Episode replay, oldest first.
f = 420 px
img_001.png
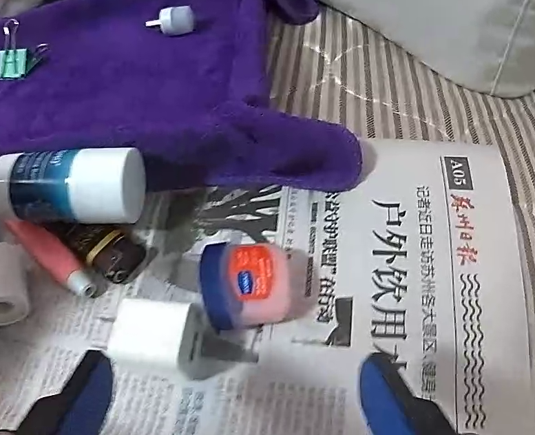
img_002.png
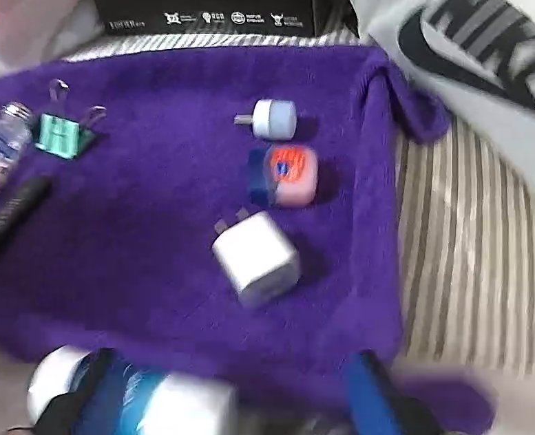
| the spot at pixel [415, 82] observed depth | 258 millimetres. |
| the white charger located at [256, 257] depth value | 180 millimetres. |
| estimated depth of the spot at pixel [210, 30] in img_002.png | 352 millimetres. |
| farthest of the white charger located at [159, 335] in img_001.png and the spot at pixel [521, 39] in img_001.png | The spot at pixel [521, 39] in img_001.png. |
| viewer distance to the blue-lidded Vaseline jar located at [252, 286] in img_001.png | 160 millimetres. |
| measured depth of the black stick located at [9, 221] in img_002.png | 233 millimetres. |
